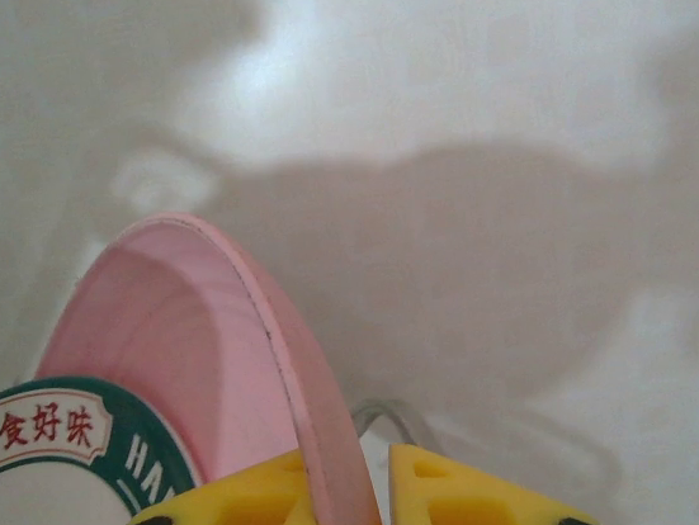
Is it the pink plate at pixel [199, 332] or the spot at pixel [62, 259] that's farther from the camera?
the spot at pixel [62, 259]
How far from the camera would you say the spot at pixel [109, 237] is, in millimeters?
366 millimetres
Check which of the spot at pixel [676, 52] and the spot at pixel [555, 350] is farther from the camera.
the spot at pixel [555, 350]
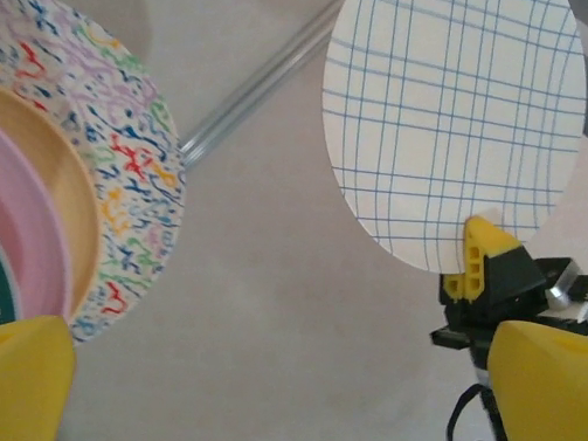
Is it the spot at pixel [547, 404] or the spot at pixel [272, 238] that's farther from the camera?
the spot at pixel [272, 238]
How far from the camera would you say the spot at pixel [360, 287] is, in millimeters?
688 millimetres
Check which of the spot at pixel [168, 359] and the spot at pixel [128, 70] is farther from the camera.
the spot at pixel [168, 359]
